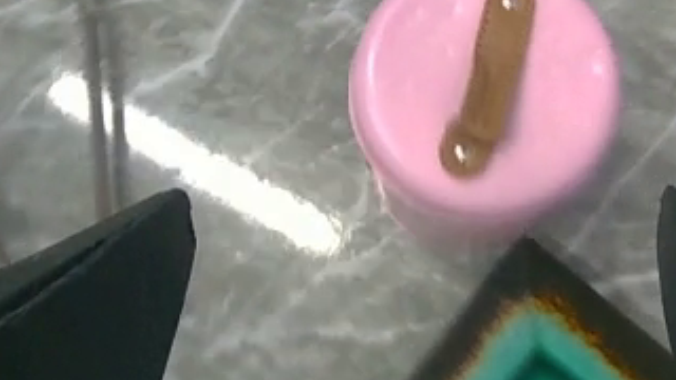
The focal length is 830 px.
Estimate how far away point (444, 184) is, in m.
0.316
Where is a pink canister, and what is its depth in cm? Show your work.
Pixel: (417, 49)
Edges: (364, 149), (609, 41)
Size in the image = √((609 - 364)² + (149 - 41)²) = 268 px
Real size ≈ 10.5 cm
Depth = focal length × real size / size in the image = 830 × 10.5 / 268 = 32.5 cm
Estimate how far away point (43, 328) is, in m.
0.096
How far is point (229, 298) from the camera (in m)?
0.455
